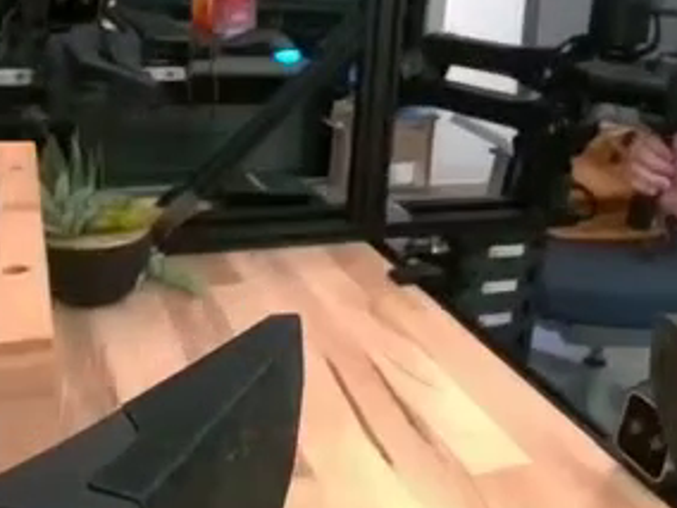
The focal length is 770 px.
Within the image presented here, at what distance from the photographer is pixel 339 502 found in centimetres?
43.3

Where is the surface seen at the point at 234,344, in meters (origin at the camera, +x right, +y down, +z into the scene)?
(-0.012, 0.011, 0.093)

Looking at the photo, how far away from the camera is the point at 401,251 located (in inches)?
32.76

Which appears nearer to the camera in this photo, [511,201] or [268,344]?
[268,344]

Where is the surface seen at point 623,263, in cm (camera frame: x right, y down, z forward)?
(59.5, 2.0, 157.7)

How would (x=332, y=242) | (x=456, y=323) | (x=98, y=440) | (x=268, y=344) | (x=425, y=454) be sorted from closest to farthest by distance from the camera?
(x=98, y=440) < (x=268, y=344) < (x=425, y=454) < (x=456, y=323) < (x=332, y=242)

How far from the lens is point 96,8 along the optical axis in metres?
0.56

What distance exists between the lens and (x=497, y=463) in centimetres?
47.3

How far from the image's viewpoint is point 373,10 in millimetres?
751

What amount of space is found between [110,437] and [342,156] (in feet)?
2.51

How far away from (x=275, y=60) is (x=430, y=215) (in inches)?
18.89

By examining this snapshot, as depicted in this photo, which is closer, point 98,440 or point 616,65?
point 98,440

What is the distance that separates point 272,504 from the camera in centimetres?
9.3

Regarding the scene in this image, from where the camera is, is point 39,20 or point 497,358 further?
point 497,358

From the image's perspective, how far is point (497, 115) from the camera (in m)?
0.91

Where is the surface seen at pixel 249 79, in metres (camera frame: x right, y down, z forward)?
(-0.131, -0.260, 1.153)

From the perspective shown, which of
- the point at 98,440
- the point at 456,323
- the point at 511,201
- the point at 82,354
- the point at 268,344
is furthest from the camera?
the point at 511,201

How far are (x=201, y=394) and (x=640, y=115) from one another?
34.04 inches

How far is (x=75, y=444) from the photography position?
69mm

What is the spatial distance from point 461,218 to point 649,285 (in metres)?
0.78

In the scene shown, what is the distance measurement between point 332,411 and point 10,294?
0.29 metres

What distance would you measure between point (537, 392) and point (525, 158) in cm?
43.4

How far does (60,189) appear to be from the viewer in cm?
60.8
